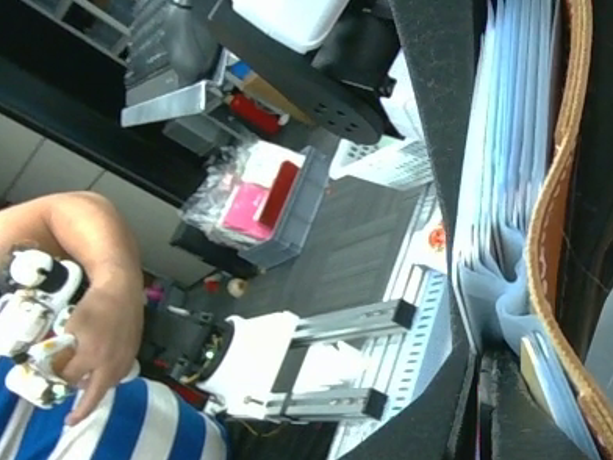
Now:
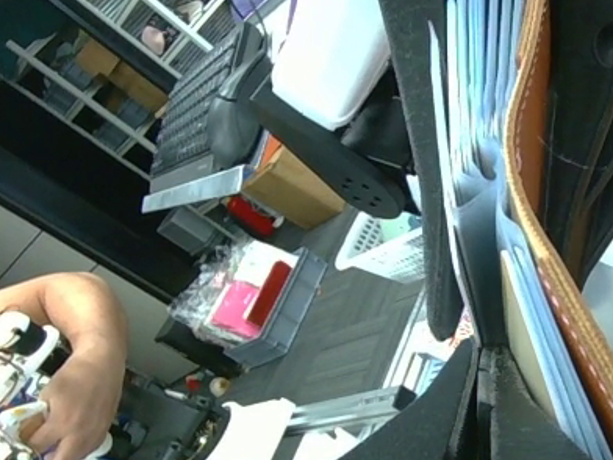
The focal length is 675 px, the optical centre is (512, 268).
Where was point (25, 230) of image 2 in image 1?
[29, 137]
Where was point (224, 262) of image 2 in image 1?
[231, 163]
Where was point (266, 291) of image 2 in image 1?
[275, 193]
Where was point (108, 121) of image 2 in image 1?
[99, 18]
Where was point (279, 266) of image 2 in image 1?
[286, 167]
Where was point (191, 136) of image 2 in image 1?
[156, 46]
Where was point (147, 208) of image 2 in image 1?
[126, 123]
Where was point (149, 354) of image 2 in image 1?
[165, 257]
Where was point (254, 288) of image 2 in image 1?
[262, 190]
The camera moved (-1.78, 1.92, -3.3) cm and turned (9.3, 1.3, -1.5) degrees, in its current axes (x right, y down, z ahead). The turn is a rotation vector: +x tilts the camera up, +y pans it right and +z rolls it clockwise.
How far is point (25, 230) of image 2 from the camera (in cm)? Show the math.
Same point in image 1: (29, 137)
Lens distortion: too large to triangulate
Depth by eye ≈ 362.9 cm
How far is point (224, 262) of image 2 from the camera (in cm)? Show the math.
Same point in image 1: (231, 163)
Lens distortion: small
Without the rotation = (231, 163) rotated by (-9.3, -1.3, 1.5) degrees = (218, 265)
Parallax in x = 218 − 224 = -6 px, too small to triangulate
Depth by eye ≈ 384.3 cm
